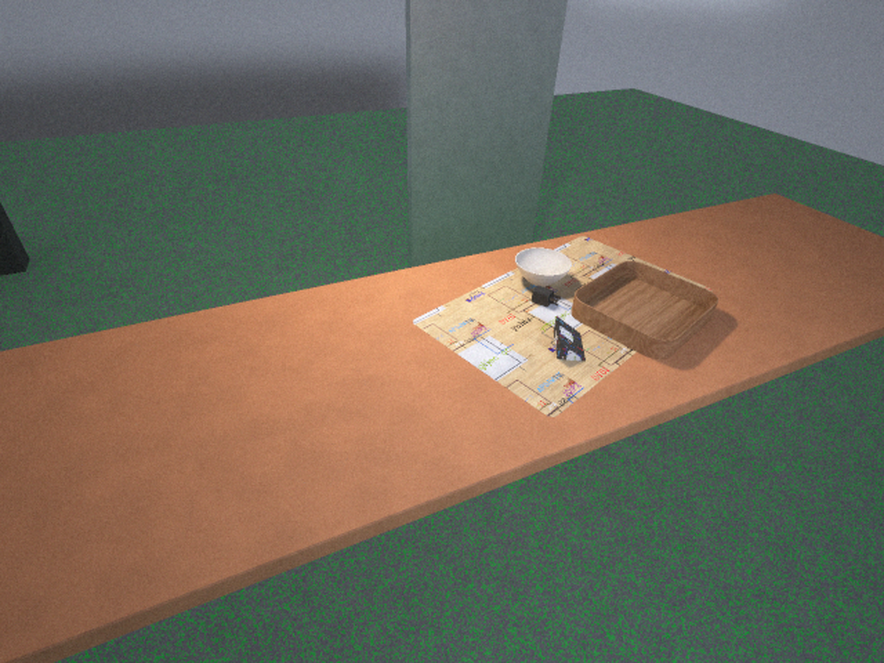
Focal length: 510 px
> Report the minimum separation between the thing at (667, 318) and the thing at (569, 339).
28 millimeters.
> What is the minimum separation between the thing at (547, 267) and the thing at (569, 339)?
115 millimeters.
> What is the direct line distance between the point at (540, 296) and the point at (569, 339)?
131 millimeters.
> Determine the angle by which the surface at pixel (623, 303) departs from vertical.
90°.
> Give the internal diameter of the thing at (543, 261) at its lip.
108 millimeters.
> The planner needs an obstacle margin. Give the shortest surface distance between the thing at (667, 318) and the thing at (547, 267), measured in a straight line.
46 millimeters.
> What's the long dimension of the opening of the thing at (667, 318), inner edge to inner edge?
213 millimeters.
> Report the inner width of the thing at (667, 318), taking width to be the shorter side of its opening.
191 millimeters.
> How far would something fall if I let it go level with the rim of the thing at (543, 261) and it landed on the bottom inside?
44 millimeters.
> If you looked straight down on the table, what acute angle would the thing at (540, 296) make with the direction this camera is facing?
57°.
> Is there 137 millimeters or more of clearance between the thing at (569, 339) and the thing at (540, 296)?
No.
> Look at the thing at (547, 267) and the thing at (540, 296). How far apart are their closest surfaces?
13 millimeters.
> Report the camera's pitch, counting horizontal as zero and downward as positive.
37°.
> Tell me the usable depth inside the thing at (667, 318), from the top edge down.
37 millimeters.
